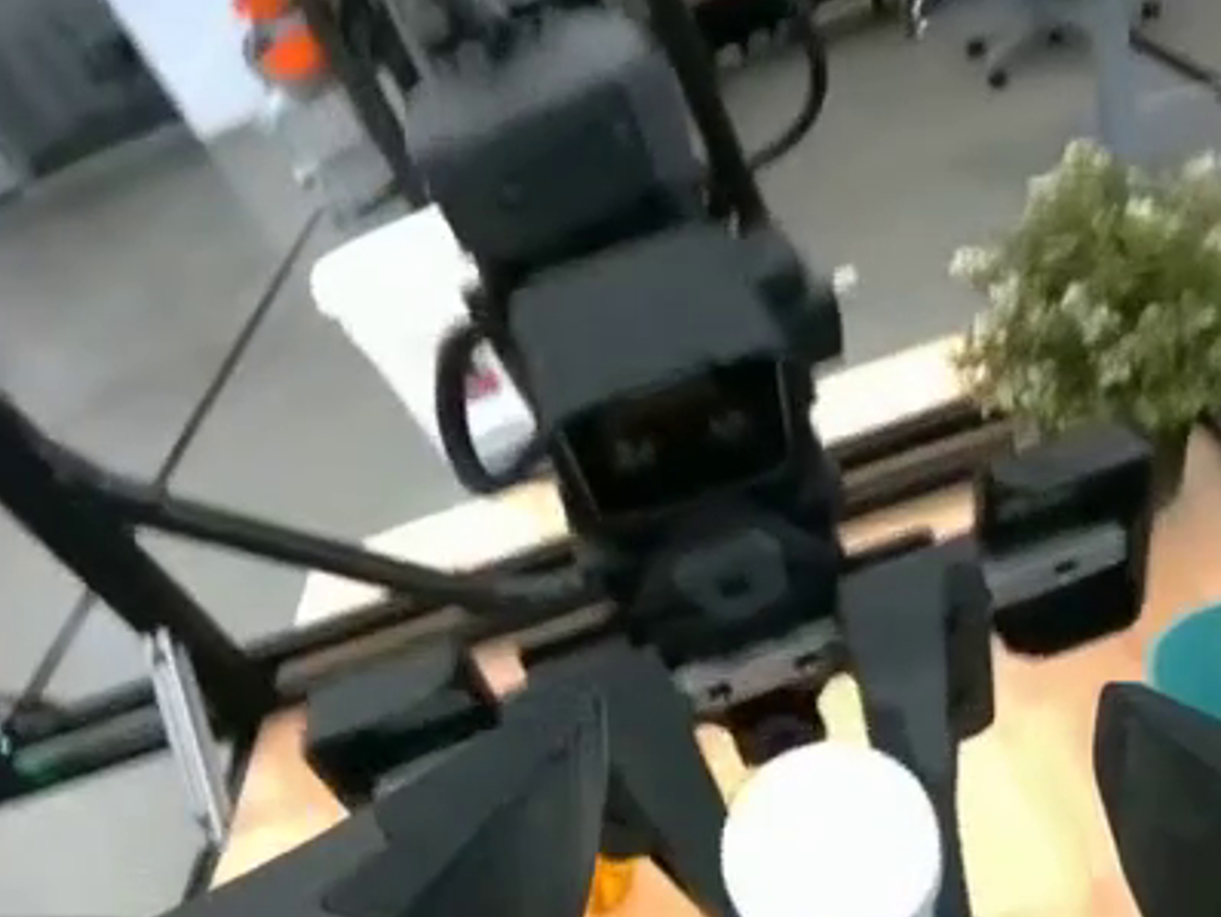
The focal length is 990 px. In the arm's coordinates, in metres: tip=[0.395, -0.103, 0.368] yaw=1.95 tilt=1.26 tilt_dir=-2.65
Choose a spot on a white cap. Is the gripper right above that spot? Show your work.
White cap: pixel (832, 826)
Going straight down, the gripper lands at: (881, 802)
Gap right in the picture ~ -0.006 m
Gap up in the picture ~ -0.002 m
Picture right, in the arm's axes = (cos(yaw), sin(yaw)) = (cos(1.95), sin(1.95)) = (-0.370, 0.929)
Picture up, in the arm's axes = (-sin(yaw), cos(yaw)) = (-0.929, -0.370)
Move = gap right * picture right + gap up * picture up = -0.006 * (-0.370, 0.929) + (-0.002) * (-0.929, -0.370) = (0.004, -0.005) m
New position = tip + move = (0.395, -0.103) + (0.004, -0.005) = (0.399, -0.108) m
Distance to move = sqrt(0.004**2 + (-0.005)**2) = 0.006 m
Lined up (within 0.02 m)? 0.006 < 0.02, so yes
